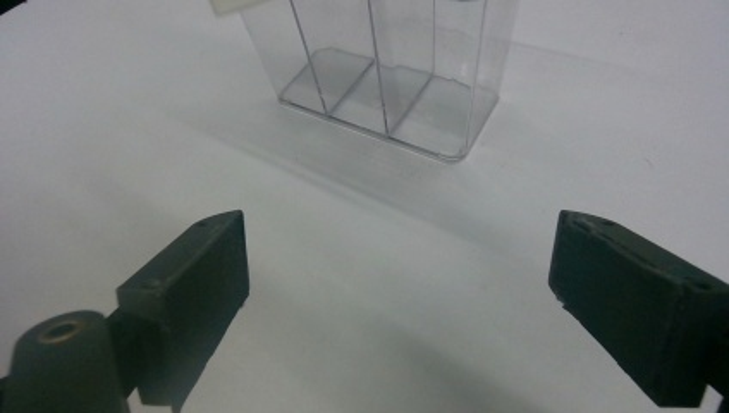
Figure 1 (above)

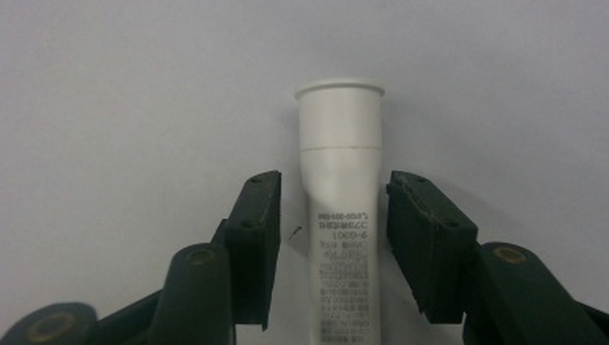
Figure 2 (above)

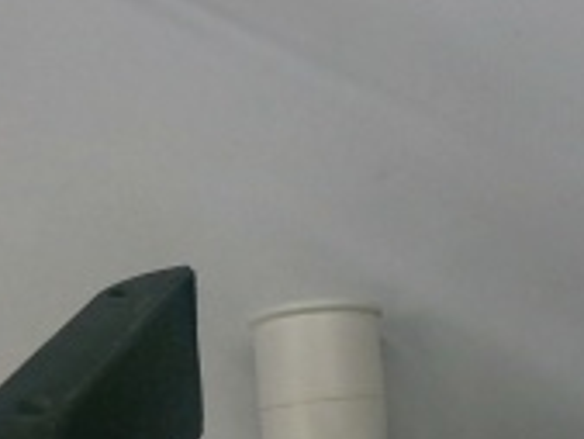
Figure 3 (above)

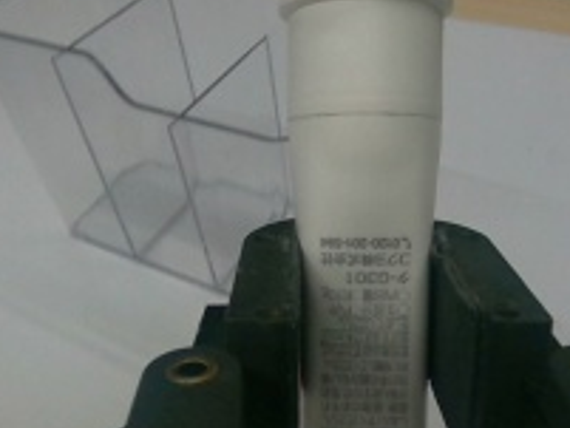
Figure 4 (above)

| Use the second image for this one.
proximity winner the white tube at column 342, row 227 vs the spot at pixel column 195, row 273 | The spot at pixel column 195, row 273 |
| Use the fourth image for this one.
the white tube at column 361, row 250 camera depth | 0.077 m |
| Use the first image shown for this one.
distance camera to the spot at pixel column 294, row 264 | 0.174 m |
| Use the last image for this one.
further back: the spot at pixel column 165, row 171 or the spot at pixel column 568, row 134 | The spot at pixel column 568, row 134 |
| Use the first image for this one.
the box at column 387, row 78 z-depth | 0.167 m |
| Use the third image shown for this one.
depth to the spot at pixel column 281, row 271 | 0.168 m |
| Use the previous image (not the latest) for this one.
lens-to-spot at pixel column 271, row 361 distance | 0.140 m |
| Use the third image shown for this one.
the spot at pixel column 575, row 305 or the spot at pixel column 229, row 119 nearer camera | The spot at pixel column 575, row 305 |
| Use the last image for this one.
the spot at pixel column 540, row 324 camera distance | 0.065 m |
